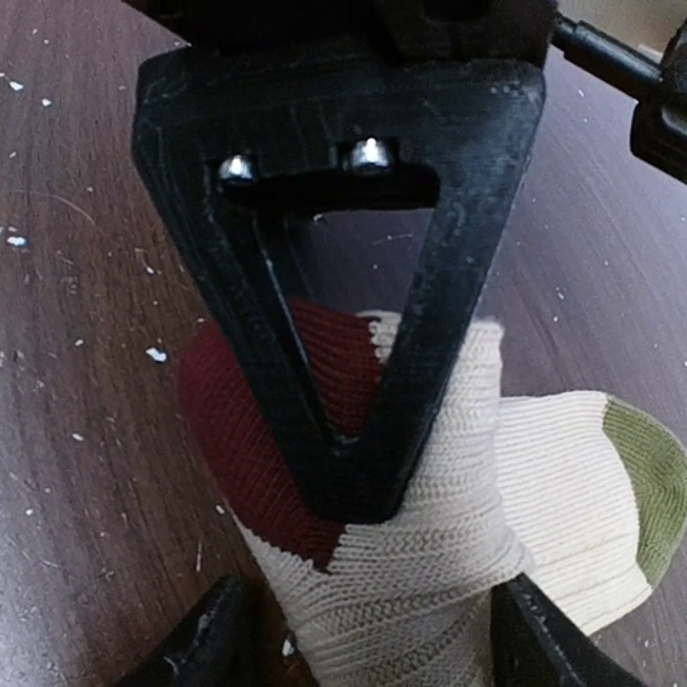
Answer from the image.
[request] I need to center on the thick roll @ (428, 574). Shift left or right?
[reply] right
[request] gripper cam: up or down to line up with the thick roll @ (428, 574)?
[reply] up
